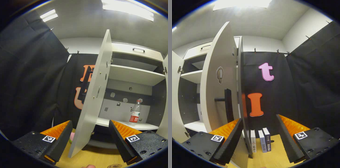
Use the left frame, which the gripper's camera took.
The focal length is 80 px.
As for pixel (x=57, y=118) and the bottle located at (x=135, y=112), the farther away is pixel (x=57, y=118).
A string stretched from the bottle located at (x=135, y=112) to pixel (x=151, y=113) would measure 28 centimeters.
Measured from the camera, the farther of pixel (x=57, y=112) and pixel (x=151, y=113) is pixel (x=57, y=112).
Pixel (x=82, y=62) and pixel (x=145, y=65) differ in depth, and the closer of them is pixel (x=145, y=65).
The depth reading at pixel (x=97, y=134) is 53 centimeters.
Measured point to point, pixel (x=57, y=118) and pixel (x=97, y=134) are 64 centimeters apart.
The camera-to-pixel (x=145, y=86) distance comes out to 58 centimeters.
